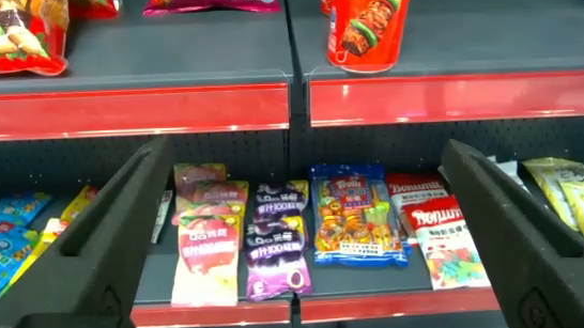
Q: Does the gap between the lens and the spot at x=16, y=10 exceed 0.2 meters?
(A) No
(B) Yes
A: B
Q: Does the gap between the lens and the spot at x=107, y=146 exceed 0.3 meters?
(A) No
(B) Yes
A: B
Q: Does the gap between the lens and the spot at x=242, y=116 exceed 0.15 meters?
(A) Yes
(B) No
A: A
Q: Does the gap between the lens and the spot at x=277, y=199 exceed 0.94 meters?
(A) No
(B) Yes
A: A
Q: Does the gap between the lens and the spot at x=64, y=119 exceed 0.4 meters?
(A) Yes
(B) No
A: B
